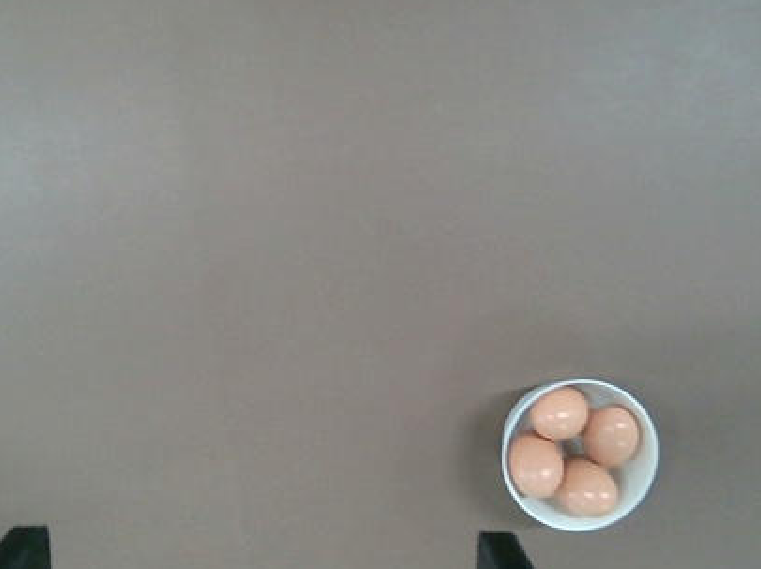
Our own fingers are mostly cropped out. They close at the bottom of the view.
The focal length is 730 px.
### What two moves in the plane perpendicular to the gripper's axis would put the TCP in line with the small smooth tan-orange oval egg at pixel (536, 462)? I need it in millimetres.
178 millimetres to the right, 120 millimetres down

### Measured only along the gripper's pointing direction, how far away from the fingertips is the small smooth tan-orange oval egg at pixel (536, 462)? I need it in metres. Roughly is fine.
0.37 metres

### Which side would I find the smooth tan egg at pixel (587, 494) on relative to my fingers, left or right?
right

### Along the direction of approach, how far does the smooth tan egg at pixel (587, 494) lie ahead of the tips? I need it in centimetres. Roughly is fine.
36 centimetres

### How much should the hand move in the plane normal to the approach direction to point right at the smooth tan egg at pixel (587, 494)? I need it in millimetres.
216 millimetres to the right, 142 millimetres down

